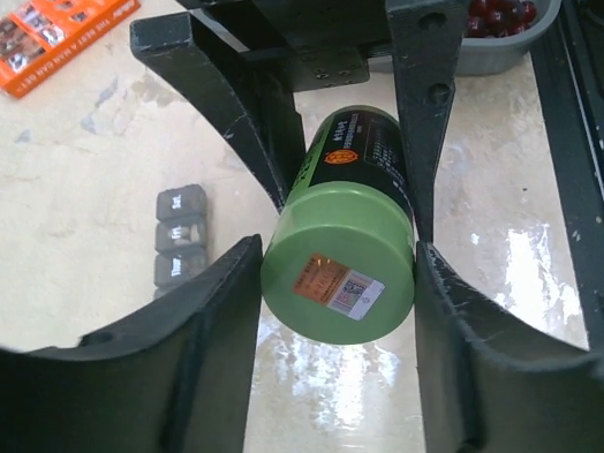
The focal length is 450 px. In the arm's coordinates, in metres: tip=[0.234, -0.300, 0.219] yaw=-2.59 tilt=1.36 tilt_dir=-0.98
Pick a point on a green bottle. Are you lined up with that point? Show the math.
Green bottle: at (338, 263)
Going straight down, the gripper lands at: (339, 254)
Error right in the picture ≈ 0.002 m
Error up in the picture ≈ -0.007 m
Picture right, in the arm's axes = (cos(yaw), sin(yaw)) = (cos(-2.59), sin(-2.59)) = (-0.852, -0.524)
Picture up, in the arm's axes = (-sin(yaw), cos(yaw)) = (0.524, -0.852)
Move = error right · picture right + error up · picture up = 0.002 · (-0.852, -0.524) + (-0.007) · (0.524, -0.852) = (-0.005, 0.005) m
New position = tip + move = (0.234, -0.300) + (-0.005, 0.005) = (0.229, -0.295) m
Length of the move = √((-0.005)² + 0.005²) = 0.007 m
Lined up (within 0.02 m)? 0.007 < 0.02, so yes
